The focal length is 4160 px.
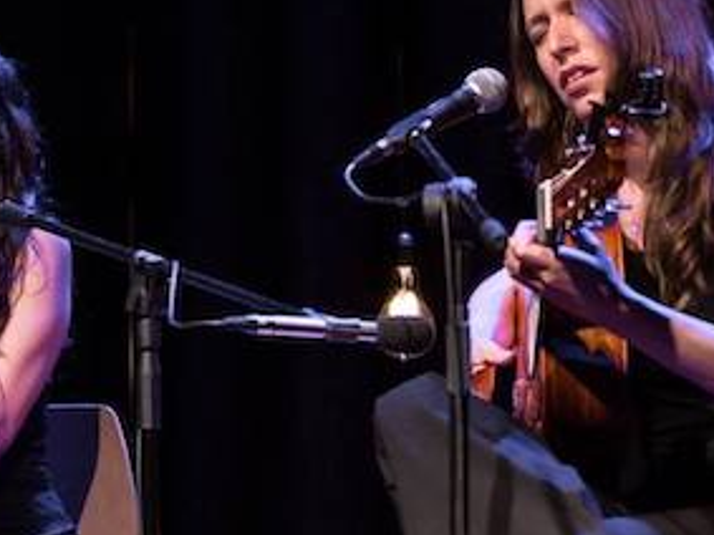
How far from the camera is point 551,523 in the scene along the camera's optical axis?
5141 mm

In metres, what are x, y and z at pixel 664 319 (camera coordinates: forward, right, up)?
(5.49, 0.41, -0.07)

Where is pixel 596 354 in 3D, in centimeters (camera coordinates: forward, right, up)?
(603, 35, -13)

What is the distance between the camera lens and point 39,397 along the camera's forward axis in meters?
7.69

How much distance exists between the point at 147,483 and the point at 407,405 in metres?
0.66

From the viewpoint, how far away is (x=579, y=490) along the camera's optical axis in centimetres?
520

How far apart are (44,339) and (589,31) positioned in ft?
5.81

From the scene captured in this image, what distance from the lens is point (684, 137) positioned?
20.4ft

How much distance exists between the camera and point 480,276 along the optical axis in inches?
386

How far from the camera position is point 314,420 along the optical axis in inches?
382

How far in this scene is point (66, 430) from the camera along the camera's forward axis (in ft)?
27.3

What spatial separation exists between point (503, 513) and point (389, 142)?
560mm

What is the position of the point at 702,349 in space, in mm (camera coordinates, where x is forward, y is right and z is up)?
(5585, 464, -110)

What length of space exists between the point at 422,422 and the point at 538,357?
708 mm

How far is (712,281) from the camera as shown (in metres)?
6.11

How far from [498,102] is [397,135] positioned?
16cm

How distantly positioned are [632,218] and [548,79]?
33cm

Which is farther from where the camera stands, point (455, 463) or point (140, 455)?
point (140, 455)

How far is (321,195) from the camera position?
9.82m

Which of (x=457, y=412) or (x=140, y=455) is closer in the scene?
(x=457, y=412)
